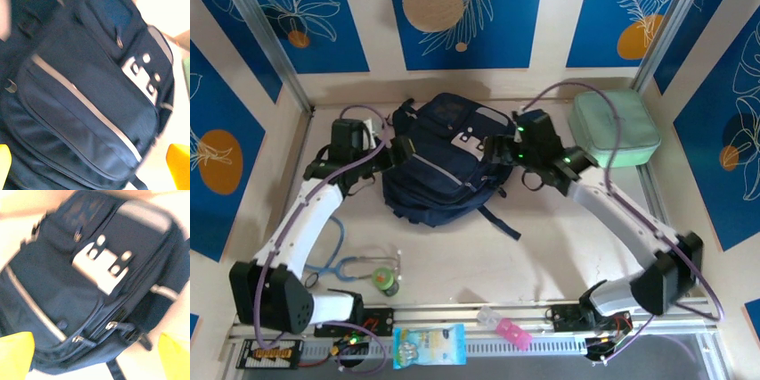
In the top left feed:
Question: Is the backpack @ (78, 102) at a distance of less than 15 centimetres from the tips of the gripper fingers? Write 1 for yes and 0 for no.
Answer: 1

